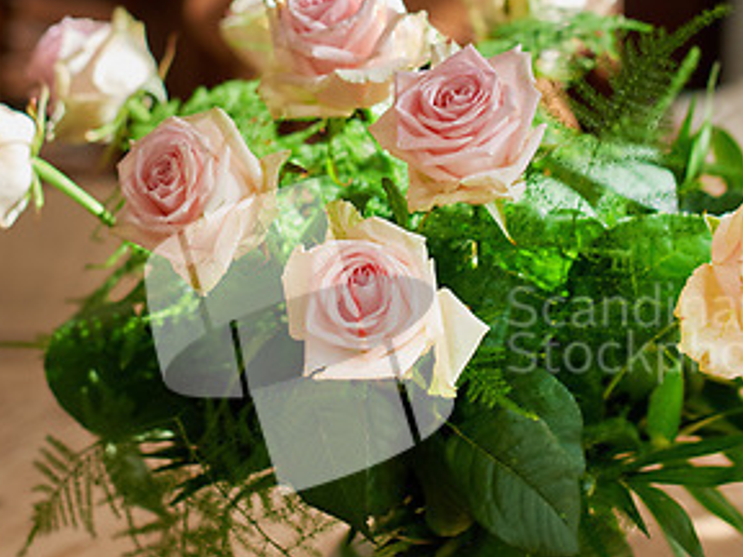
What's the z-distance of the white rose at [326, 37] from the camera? Estimated at 1.351 metres.
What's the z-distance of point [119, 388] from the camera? Estimated at 1.421 metres.
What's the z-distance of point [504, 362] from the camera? Estimated at 1.361 metres.
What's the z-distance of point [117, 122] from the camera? Estimated at 1.483 metres.
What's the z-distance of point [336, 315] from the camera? Estimated at 1.234 metres.
